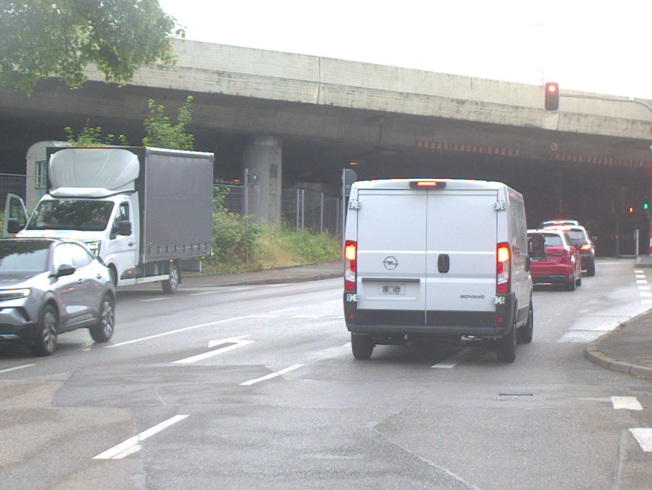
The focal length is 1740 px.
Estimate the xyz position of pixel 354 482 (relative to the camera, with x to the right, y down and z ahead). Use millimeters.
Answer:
(191, 1542, 11400)

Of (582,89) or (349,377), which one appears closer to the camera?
(349,377)

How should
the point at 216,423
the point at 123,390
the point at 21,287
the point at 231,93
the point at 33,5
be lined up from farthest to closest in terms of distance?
the point at 231,93 > the point at 33,5 > the point at 21,287 > the point at 123,390 > the point at 216,423

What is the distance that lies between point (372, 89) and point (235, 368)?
4521 cm

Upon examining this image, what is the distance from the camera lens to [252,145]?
7440cm

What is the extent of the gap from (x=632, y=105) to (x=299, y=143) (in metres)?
14.5

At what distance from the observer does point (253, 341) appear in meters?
25.1

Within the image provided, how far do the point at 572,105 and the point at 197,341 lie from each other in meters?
40.1

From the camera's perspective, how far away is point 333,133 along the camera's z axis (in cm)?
6749

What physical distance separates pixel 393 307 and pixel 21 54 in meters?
17.6

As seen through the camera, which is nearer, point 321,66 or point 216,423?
point 216,423

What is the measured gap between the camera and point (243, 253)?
4858cm

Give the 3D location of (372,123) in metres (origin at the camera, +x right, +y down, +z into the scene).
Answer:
(1.84, -4.74, 68.66)

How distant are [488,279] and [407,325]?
1.10 m

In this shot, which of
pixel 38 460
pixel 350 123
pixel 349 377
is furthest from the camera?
pixel 350 123

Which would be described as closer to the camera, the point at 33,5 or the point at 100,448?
the point at 100,448

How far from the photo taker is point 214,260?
41.7 metres

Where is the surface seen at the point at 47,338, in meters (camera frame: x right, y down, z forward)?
(-3.62, 1.21, 22.53)

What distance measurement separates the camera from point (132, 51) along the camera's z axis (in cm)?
3456

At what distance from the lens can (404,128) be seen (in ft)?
229

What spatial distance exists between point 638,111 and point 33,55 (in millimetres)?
43130

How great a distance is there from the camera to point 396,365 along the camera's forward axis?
21.2m

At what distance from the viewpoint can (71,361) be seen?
21.8 meters
